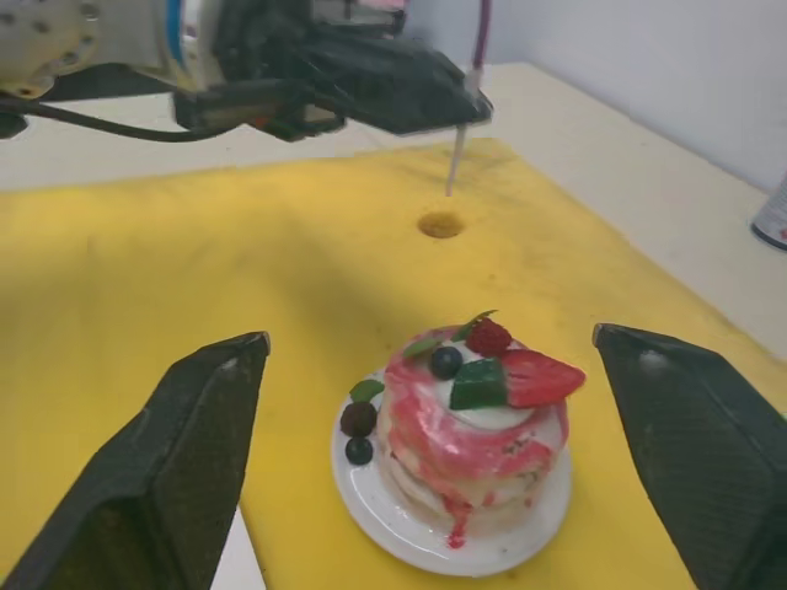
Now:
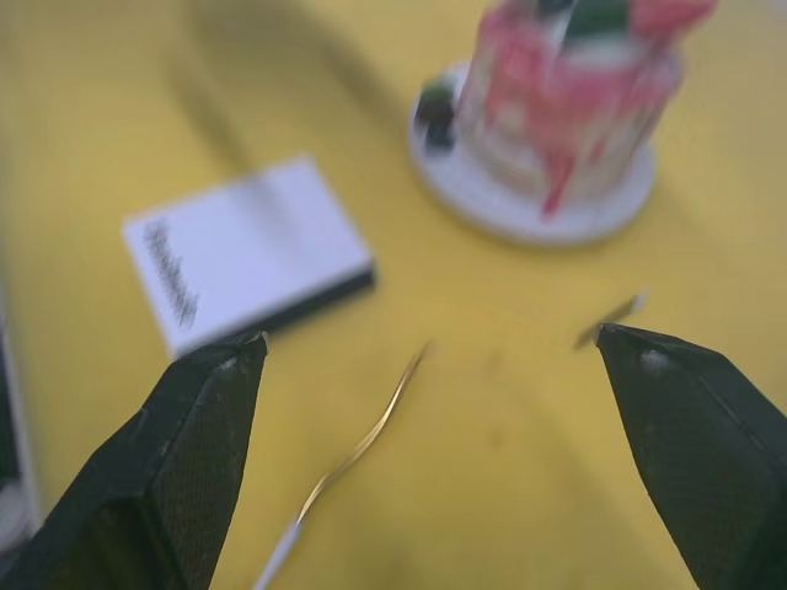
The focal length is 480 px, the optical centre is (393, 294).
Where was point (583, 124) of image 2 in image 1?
[473, 477]
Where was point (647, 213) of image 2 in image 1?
[566, 528]
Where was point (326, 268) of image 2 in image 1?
out of view
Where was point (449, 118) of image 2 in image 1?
[369, 426]
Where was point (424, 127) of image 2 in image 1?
[347, 437]
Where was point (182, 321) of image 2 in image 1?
out of view
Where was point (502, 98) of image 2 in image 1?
[401, 440]
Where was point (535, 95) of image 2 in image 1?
[427, 447]
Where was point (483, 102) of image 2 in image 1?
[389, 435]
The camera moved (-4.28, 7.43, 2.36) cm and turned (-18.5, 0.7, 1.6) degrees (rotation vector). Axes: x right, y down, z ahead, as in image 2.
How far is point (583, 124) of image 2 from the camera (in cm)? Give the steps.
Same point in image 1: (473, 477)
Lens distortion: small
Corrected for the turn = (473, 477) rotated by (18.5, -0.7, -1.6) degrees = (465, 312)
Parallax in y = 312 - 124 = 188 px
Pixels from centre = 312 - 294 = 18 px
Depth = (focal length · move down - pixels from centre · move ahead) / parallax = (480 · 7.43 - 18 · 2.36) / 188 = (3566.4 - 42.48) / 188 = 3523.92 / 188 = 18.7 cm
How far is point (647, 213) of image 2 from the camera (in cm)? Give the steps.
Same point in image 1: (566, 528)
Lens distortion: small
Corrected for the turn = (566, 528) rotated by (18.5, -0.7, -1.6) degrees = (548, 352)
Parallax in y = 352 - 213 = 139 px
Pixels from centre = 352 - 294 = 58 px
Depth = (focal length · move down - pixels from centre · move ahead) / parallax = (480 · 7.43 - 58 · 2.36) / 139 = (3566.4 - 136.88) / 139 = 3429.52 / 139 = 24.7 cm
